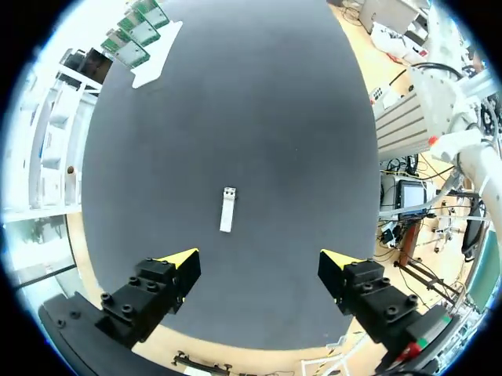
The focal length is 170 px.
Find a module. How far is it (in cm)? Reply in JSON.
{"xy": [228, 208], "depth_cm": 20.5}
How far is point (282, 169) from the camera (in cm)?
20.6
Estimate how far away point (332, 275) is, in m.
0.09
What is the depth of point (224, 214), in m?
0.21
